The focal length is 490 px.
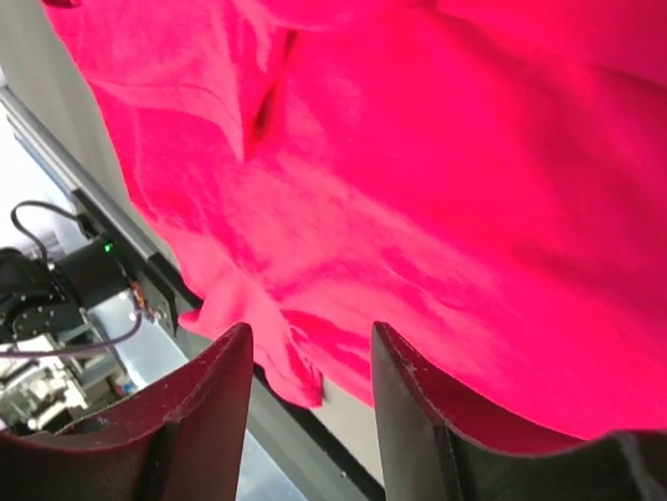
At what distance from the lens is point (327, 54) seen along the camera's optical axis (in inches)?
6.73

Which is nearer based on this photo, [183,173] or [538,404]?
[538,404]

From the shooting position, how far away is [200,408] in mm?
82

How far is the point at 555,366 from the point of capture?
166 mm

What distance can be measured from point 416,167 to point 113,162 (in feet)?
1.070

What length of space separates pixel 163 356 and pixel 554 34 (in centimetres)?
61.0

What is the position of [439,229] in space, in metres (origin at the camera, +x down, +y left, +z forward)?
(-0.007, -0.038, 0.175)

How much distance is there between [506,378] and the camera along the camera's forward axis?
18.7cm

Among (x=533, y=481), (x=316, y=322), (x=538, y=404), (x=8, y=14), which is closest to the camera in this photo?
(x=533, y=481)

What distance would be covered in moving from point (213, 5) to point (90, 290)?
15.04 inches

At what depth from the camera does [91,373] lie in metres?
3.316

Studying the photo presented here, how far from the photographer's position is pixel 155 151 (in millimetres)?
312

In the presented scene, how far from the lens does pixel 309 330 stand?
279 mm

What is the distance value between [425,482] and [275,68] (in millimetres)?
162

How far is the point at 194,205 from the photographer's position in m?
0.316

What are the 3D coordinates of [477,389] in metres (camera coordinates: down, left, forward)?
(0.058, -0.060, 0.203)

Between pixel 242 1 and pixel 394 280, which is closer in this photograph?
pixel 242 1

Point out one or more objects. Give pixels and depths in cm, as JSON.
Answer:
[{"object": "red cloth", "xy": [486, 148], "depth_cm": 14.4}]
